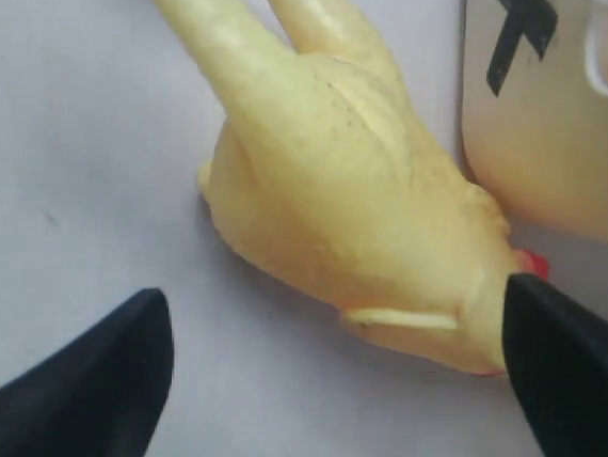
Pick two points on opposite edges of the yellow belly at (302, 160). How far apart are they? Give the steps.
Actual size ≈ 7.6 cm
Opposite edges: (213, 222), (406, 88)
Apparent size = √((406 − 213)² + (222 − 88)²) = 235 px
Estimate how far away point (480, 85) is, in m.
0.221
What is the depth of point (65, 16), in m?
0.206
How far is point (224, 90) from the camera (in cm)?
13.0
